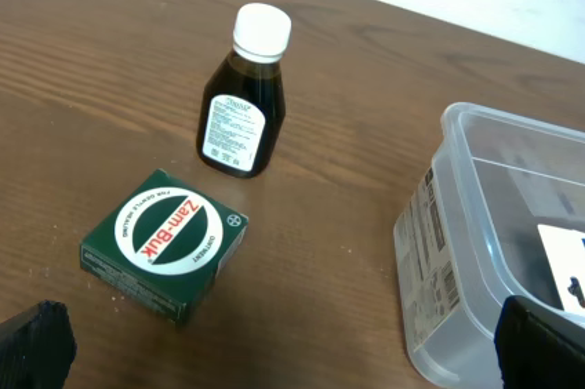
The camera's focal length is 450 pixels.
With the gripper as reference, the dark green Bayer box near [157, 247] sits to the left.
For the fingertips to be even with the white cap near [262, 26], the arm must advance 17.9 cm.
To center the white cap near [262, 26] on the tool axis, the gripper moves 0.6 cm left and 3.2 cm up.
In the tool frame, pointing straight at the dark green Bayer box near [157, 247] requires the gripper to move down.
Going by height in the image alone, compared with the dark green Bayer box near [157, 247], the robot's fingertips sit lower.
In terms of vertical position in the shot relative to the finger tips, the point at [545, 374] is further down.
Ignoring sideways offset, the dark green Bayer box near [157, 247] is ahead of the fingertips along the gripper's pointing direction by 11.6 cm.
